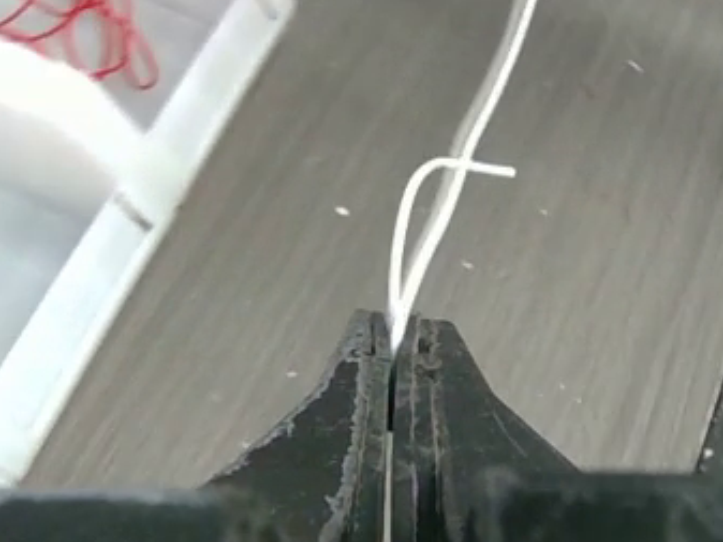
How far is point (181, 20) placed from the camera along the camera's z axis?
452 millimetres

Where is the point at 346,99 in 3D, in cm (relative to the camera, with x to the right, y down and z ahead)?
(-0.7, -8.4, 45.2)

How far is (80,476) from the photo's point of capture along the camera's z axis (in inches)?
14.37

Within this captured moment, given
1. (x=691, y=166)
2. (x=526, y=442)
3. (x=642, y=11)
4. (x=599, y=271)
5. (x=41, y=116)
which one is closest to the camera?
(x=526, y=442)

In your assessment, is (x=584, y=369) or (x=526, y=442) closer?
(x=526, y=442)

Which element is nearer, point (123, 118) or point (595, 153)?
point (123, 118)

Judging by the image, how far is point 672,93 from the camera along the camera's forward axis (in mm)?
483

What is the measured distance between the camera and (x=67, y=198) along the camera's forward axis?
0.389 meters

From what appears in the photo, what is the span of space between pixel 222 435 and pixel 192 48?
188mm

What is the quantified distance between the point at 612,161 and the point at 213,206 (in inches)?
7.81

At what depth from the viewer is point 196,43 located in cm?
44.8

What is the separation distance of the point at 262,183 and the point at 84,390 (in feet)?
0.391

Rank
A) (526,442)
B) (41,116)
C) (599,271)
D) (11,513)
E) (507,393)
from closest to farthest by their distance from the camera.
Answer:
(11,513) < (526,442) < (41,116) < (507,393) < (599,271)

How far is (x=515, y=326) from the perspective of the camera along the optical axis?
415 mm

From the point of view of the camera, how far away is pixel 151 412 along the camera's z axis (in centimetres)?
37.8

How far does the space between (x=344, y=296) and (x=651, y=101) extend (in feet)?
0.661

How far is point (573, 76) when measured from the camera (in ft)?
1.568

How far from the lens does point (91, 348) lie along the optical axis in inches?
13.87

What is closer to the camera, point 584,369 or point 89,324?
point 89,324

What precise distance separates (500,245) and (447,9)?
0.457ft

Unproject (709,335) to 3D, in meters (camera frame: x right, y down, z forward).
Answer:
(0.163, 0.030, 0.426)

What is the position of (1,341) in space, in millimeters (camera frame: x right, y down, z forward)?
(-142, 28, 379)

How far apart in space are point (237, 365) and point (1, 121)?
0.434 feet
